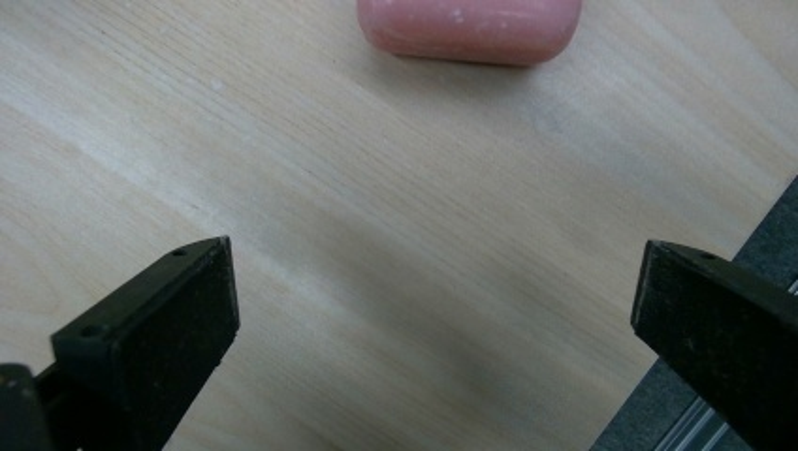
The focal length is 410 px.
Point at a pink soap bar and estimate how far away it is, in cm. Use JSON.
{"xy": [499, 32], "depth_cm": 9.7}
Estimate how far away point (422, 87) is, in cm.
12.4
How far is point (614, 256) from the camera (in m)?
0.127
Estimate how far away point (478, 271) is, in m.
0.129
